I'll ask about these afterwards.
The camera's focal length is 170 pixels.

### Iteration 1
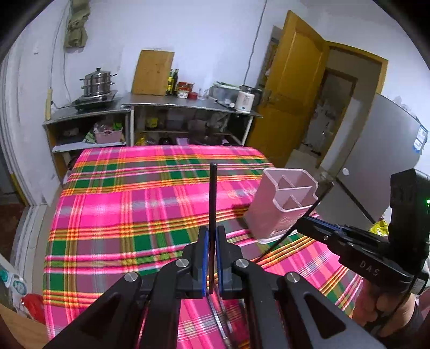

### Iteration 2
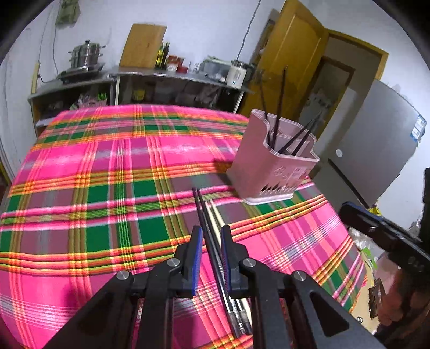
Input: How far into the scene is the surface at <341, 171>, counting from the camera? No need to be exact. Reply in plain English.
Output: Estimated at 0.90 meters.
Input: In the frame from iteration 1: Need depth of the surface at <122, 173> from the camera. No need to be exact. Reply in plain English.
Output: Its depth is about 0.42 meters.
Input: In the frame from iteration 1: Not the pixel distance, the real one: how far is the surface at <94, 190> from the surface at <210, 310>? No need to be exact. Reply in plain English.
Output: That's roughly 0.38 meters.
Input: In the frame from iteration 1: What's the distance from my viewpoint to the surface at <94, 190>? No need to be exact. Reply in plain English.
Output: Roughly 0.35 meters.
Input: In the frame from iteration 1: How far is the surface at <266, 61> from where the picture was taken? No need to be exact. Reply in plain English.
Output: 1.40 meters from the camera.
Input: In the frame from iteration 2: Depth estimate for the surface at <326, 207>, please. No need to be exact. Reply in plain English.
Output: 0.37 meters or so.
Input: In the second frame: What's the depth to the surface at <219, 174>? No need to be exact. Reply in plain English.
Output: I'd estimate 0.33 meters.
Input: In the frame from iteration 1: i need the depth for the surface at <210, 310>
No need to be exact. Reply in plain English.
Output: 0.22 meters, roughly.
